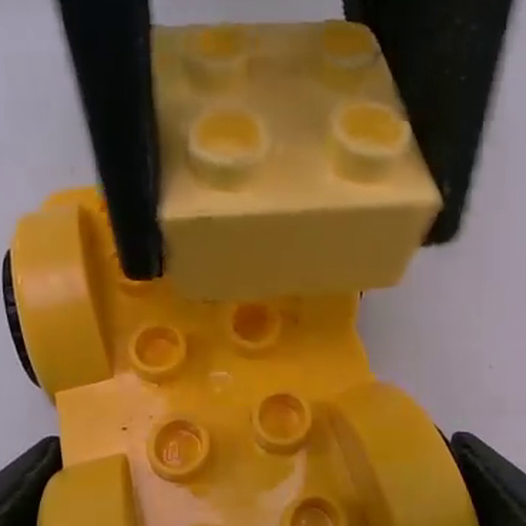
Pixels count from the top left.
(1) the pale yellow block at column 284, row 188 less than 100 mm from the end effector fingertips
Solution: yes
